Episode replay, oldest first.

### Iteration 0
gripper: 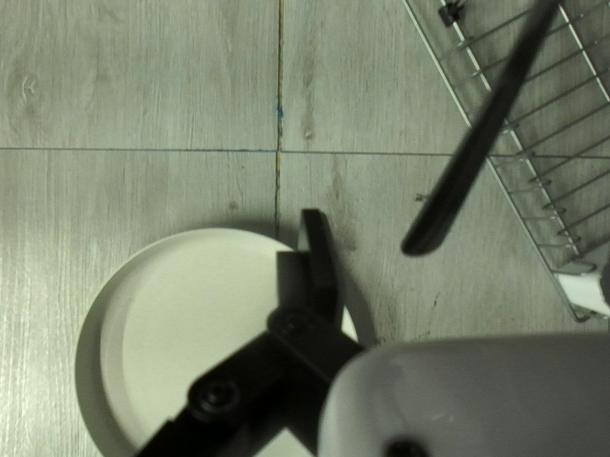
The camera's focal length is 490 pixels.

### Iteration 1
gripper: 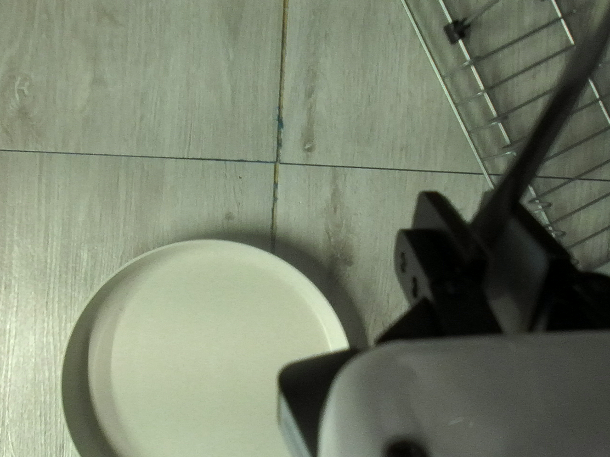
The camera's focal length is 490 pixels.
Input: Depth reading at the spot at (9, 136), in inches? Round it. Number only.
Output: 16
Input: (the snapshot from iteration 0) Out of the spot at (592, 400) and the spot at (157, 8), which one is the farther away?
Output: spot at (157, 8)
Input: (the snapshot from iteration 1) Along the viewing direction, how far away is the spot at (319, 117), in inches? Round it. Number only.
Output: 17
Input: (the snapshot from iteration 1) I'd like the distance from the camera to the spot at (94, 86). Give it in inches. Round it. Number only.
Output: 17
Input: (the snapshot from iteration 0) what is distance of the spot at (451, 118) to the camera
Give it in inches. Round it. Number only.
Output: 18
